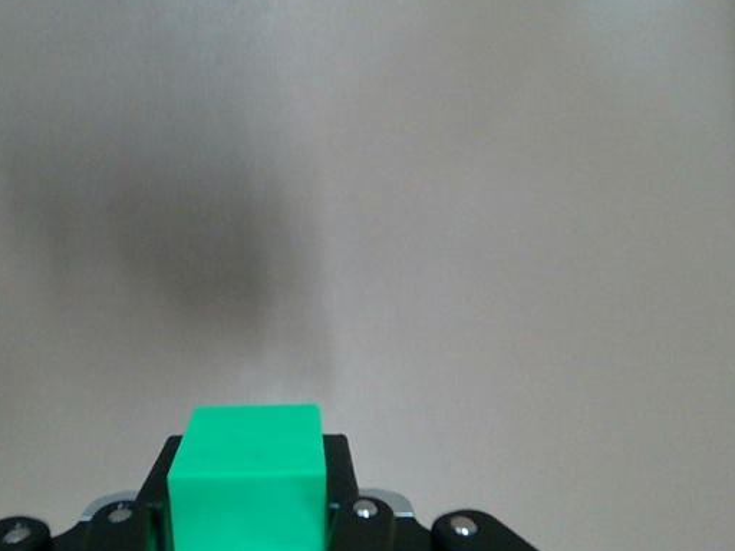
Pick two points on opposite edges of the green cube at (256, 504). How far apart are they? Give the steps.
Actual size ≈ 3.3 cm
Endpoints: (172, 507), (327, 503)
Size in pixels = √((327 − 172)² + (507 − 503)²) = 155 px
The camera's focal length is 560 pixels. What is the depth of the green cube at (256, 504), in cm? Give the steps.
Depth = focal length × actual size / size in pixels = 560 × 3.3 / 155 = 11.9 cm
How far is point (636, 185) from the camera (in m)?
0.294
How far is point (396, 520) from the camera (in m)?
0.120
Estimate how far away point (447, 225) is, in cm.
28.1
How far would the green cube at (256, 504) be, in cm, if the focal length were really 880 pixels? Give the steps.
Depth = focal length × actual size / size in pixels = 880 × 3.3 / 155 = 18.7 cm
